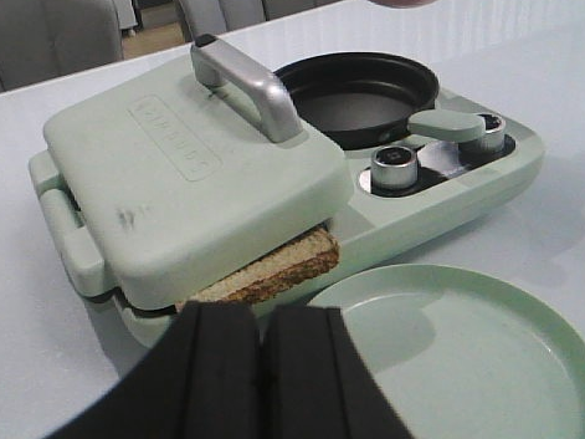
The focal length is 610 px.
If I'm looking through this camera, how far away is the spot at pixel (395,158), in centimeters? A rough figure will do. About 45 cm from the camera.
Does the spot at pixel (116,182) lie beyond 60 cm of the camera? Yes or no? No
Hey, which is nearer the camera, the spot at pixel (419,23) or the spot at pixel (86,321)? The closer one is the spot at pixel (86,321).
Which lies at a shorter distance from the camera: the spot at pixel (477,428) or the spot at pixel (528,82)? That's the spot at pixel (477,428).
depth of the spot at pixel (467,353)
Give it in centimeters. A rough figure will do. Looks like 39 cm.
